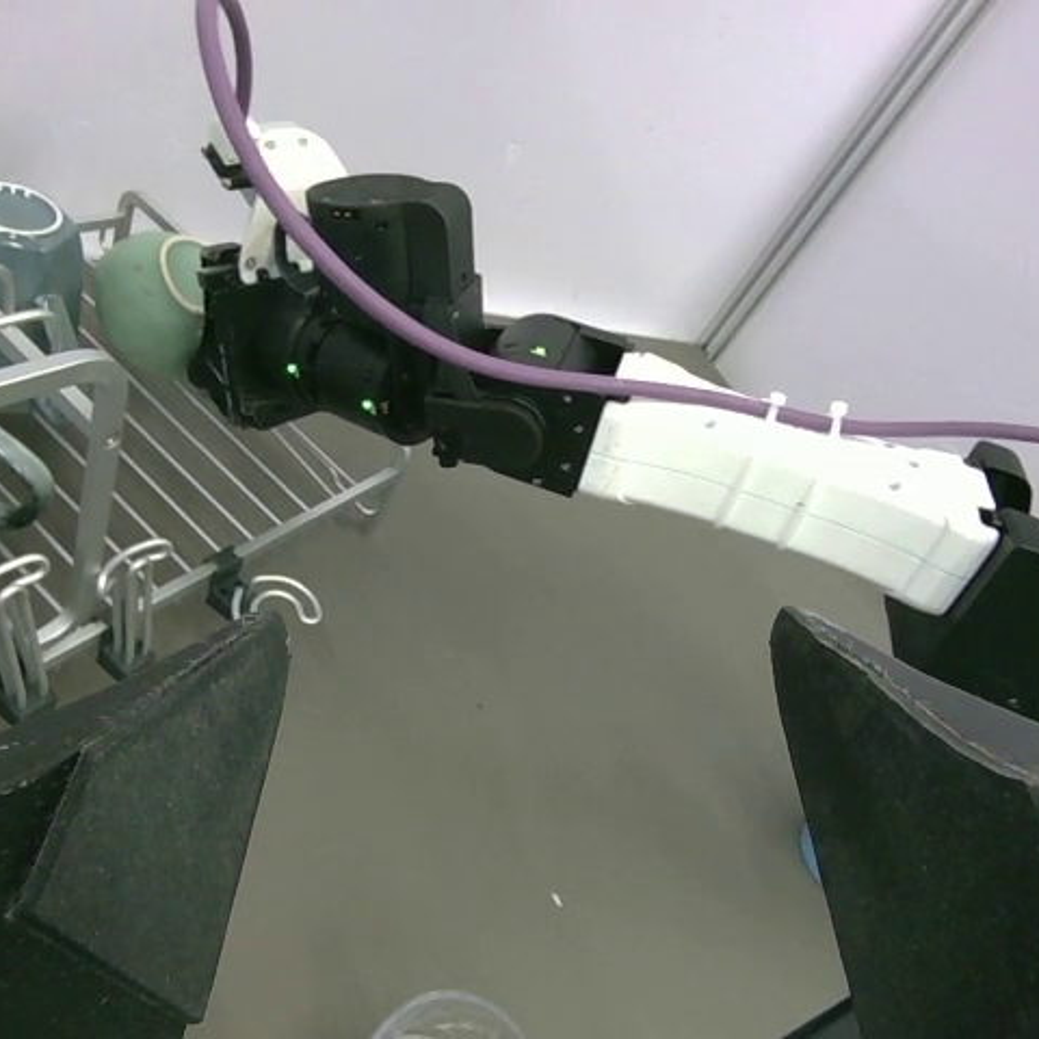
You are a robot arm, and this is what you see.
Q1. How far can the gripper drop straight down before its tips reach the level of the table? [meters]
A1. 0.344

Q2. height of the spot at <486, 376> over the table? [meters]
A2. 0.248

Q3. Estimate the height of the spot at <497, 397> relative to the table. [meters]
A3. 0.245

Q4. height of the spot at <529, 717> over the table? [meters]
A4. 0.000

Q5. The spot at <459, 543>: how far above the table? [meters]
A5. 0.000

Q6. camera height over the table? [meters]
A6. 0.449

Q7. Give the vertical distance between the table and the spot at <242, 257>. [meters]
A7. 0.202

